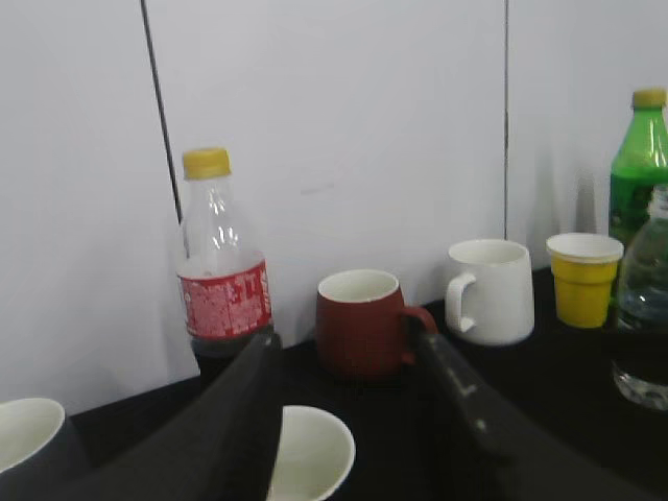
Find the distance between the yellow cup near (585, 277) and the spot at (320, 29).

14.2 in

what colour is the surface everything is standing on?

black

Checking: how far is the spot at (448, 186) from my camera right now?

24.0 in

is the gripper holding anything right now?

No, it doesn't appear to be holding anything.

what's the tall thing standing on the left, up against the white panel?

plastic bottle with a red label

